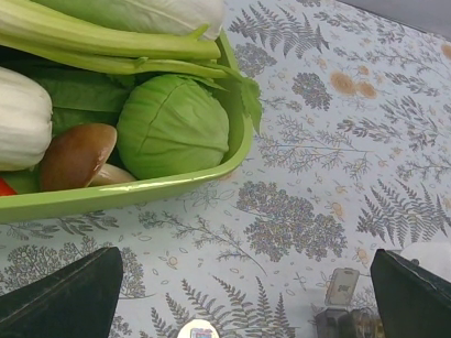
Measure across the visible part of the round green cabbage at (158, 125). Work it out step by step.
Physical size ≈ 9.3 cm
Endpoints: (118, 132), (226, 116)
Size in the image = √((226 − 118)² + (132 − 116)²) = 109 px
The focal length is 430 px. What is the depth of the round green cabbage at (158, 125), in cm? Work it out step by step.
Depth = focal length × physical size / size in the image = 430 × 9.3 / 109 = 36.7 cm
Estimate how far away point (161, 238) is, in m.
0.39
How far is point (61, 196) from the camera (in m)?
0.29
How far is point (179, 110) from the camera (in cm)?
33.7
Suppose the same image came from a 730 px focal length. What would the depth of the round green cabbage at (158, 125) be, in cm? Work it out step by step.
Depth = focal length × physical size / size in the image = 730 × 9.3 / 109 = 62.3 cm
